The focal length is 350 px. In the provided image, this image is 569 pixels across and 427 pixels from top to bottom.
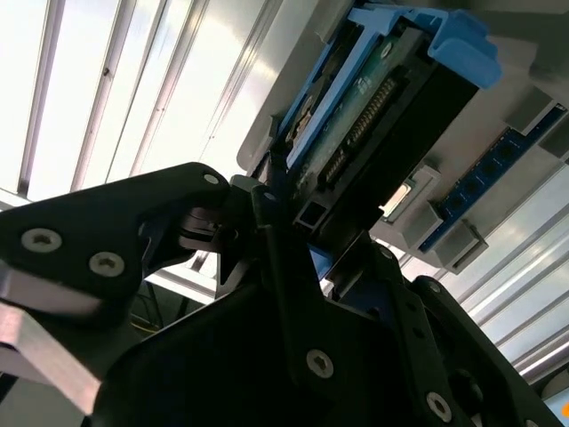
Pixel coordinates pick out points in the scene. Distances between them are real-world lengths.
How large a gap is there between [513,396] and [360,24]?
0.451 ft

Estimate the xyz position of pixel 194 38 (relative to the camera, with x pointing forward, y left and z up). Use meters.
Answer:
(0.229, 0.058, 0.113)

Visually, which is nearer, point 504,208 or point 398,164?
point 398,164

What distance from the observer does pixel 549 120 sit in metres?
0.217

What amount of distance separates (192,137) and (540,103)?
0.235 metres

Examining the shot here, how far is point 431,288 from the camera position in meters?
0.113

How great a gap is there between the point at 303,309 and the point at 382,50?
8.4 centimetres

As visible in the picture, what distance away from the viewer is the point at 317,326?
0.072 m

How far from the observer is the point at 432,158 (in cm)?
25.9

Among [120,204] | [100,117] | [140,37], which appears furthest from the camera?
[100,117]

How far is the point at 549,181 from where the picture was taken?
10.75 inches

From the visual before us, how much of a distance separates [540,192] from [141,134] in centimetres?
31.6

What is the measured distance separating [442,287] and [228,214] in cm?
7.5

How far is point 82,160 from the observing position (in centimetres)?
27.9

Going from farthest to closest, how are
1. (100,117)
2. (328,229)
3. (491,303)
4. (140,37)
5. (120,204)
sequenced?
(491,303)
(100,117)
(140,37)
(328,229)
(120,204)

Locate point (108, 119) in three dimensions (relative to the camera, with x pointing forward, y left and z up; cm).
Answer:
(26.1, 13.0, 6.9)

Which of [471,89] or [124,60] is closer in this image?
[471,89]

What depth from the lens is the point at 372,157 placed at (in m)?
0.099

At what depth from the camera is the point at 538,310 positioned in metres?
0.346

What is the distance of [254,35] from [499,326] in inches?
14.17

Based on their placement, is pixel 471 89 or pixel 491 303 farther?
pixel 491 303

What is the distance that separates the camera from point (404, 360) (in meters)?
0.075

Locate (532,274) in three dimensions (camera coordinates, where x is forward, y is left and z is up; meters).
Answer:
(0.322, -0.230, -0.058)
